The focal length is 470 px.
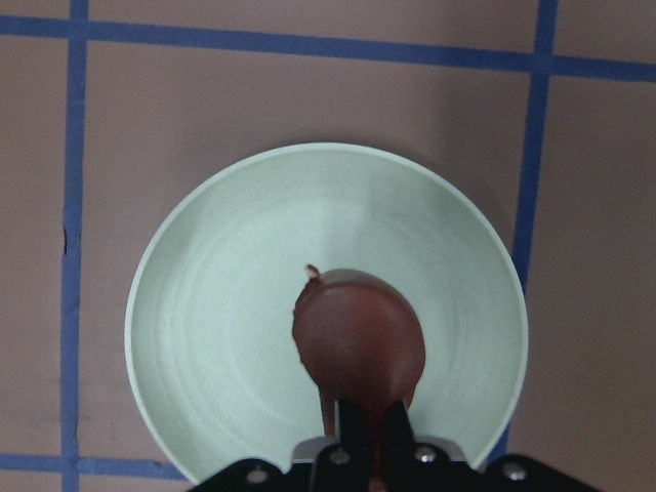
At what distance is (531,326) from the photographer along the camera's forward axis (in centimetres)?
26.0

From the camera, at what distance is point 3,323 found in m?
0.260

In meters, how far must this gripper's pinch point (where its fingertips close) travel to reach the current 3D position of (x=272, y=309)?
0.108

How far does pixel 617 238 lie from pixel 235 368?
0.218 m

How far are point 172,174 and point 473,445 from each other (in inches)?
8.34

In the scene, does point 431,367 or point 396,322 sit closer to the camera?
point 396,322

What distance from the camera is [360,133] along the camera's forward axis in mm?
249

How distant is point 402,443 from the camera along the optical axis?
0.122 meters

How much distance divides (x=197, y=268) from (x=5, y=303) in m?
0.110

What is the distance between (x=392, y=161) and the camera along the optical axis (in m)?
0.224

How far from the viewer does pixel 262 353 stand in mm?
258

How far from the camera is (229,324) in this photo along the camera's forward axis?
256 millimetres

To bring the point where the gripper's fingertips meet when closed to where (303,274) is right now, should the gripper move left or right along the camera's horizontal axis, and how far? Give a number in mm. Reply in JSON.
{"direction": "left", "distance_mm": 27}

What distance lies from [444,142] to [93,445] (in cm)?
25.6

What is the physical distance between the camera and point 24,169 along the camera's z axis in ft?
0.826

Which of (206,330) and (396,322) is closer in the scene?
(396,322)

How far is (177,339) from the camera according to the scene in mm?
253

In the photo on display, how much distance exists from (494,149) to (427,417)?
5.86 inches

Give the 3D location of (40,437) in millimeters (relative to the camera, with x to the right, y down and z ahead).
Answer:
(-165, 109, 266)

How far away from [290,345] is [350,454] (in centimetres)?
14.6

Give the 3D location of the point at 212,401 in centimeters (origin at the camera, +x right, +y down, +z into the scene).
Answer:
(-6.5, 8.5, 25.8)

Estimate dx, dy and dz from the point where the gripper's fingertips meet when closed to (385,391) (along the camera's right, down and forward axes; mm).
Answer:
(5, -13, -14)

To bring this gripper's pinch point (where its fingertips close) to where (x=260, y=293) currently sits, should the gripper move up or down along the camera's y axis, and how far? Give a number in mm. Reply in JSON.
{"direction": "up", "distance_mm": 32}

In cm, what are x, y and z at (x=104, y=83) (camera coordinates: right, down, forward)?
(-11.9, -8.4, 24.7)
